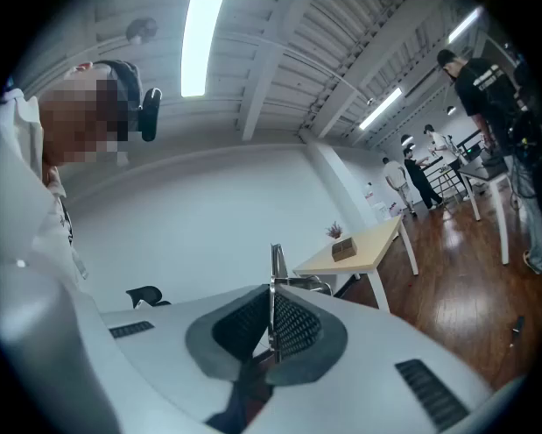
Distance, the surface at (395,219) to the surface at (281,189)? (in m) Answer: 1.434 metres
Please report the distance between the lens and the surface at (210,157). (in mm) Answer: 1683 millimetres
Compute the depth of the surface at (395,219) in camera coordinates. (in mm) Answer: 1016 millimetres
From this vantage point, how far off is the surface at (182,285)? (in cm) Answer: 107.2 centimetres
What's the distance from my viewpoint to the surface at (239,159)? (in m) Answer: 1.834 metres
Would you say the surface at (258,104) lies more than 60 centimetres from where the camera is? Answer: Yes
